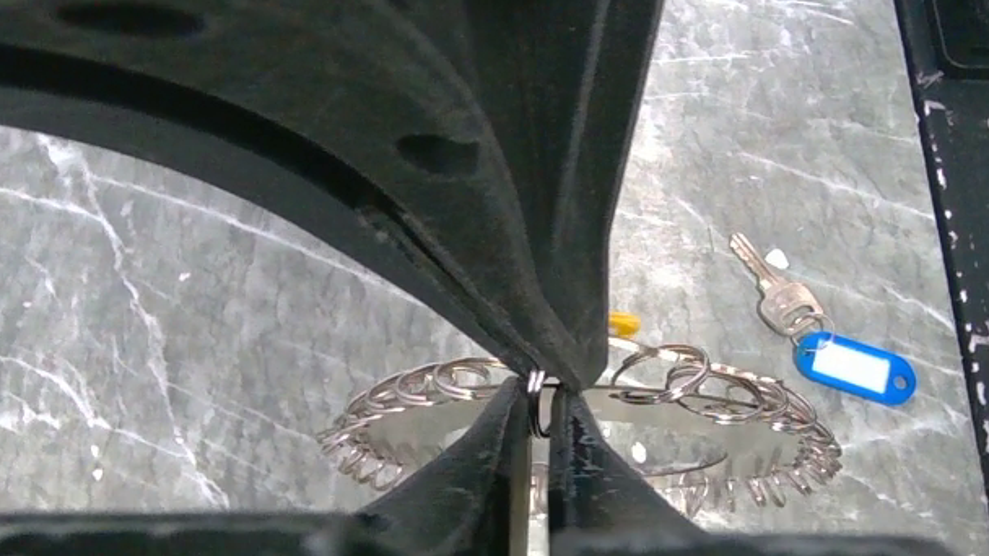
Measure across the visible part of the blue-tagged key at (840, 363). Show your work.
Real span ≈ 5.0 cm
Edges: (795, 348), (914, 387)
Span in the image = √((914 - 795)² + (387 - 348)²) = 125 px
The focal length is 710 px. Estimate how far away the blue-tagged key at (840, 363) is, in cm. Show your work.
Distance = focal length × real span / span in the image = 710 × 5.0 / 125 = 28.4 cm
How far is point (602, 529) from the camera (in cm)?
7.5
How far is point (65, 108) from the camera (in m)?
0.061
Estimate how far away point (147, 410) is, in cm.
30.3
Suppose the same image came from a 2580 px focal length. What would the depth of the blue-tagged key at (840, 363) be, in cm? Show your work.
Distance = focal length × real span / span in the image = 2580 × 5.0 / 125 = 103.2 cm
